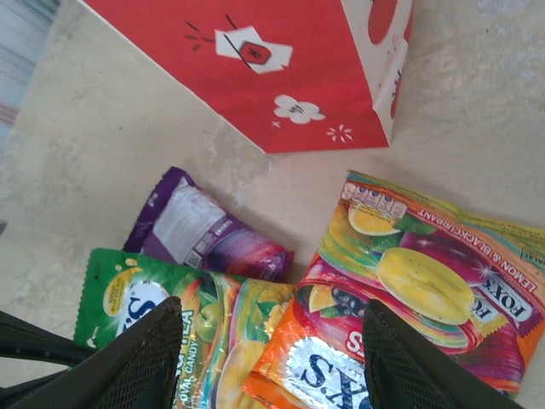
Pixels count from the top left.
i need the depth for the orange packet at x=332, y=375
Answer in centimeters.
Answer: 19.3 cm.
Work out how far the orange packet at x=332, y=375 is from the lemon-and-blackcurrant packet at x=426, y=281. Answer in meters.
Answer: 0.076 m.
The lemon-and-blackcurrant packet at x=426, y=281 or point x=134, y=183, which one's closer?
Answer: The lemon-and-blackcurrant packet at x=426, y=281.
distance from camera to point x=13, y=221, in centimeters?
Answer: 50.3 cm.
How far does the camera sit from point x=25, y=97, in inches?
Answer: 24.0 in.
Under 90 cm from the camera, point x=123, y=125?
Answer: Yes.
